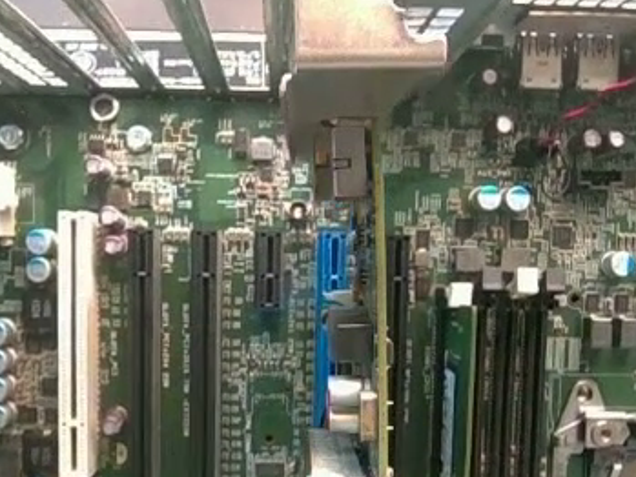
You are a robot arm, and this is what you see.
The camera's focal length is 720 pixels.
Is the spot at pixel <401, 377> nearer than 200mm to the camera or not?
A) No B) Yes
Answer:
A
Is the spot at pixel <113, 31> nearer than 110mm to the camera or not?
A) Yes B) No
Answer:
B
Is the spot at pixel <635, 361> nearer than 100mm to the camera or not?
A) No B) Yes
Answer:
A
Is the spot at pixel <130, 314> nearer than 100mm to the camera or not?
A) No B) Yes
Answer:
A
Is the spot at pixel <26, 66> nearer than 500mm to the camera or not?
A) Yes B) No
Answer:
A
